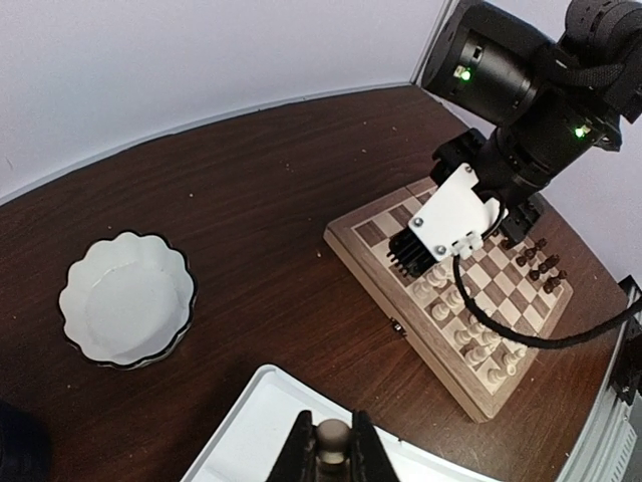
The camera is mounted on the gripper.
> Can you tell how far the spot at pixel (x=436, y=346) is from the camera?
About 333 millimeters.
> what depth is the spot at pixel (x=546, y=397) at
About 350 millimeters.
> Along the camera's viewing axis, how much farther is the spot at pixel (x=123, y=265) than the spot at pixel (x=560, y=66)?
About 172 millimeters.
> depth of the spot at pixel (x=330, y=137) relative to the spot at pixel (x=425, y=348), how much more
About 194 millimeters.
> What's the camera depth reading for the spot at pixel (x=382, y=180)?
About 499 millimeters.
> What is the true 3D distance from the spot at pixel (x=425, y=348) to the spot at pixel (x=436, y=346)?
About 12 millimeters.
